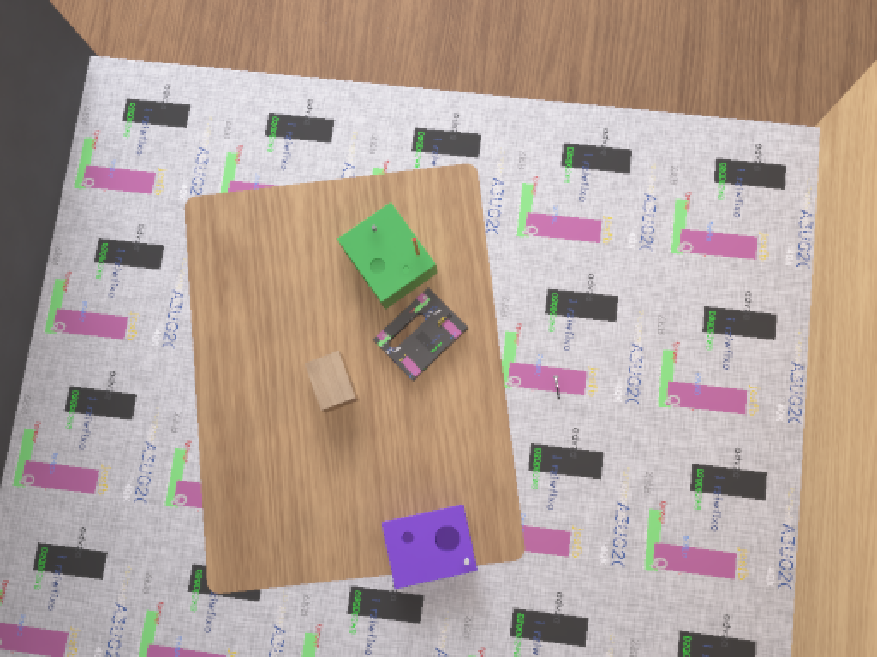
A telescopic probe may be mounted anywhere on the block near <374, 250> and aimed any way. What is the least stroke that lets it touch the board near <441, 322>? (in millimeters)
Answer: Around 11 mm
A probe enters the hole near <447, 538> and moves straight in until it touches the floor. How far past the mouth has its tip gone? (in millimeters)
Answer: Around 27 mm
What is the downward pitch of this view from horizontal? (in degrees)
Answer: Around 79 degrees
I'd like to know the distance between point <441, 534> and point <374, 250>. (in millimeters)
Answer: Around 380 mm
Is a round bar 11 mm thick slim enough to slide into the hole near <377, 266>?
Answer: Yes
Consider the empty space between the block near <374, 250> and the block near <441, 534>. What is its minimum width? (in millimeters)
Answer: Around 276 mm
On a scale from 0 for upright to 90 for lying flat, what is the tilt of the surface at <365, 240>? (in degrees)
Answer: Around 89 degrees
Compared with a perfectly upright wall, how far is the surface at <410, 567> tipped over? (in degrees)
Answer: Around 90 degrees
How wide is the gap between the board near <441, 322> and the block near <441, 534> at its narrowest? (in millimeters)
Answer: Around 171 mm
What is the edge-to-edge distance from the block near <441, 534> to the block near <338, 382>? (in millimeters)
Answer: Around 160 mm
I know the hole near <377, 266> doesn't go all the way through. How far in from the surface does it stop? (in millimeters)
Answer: Around 5 mm
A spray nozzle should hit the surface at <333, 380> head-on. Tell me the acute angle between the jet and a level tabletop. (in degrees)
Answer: Around 90 degrees
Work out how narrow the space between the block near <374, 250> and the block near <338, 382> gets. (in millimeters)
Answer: Around 84 mm
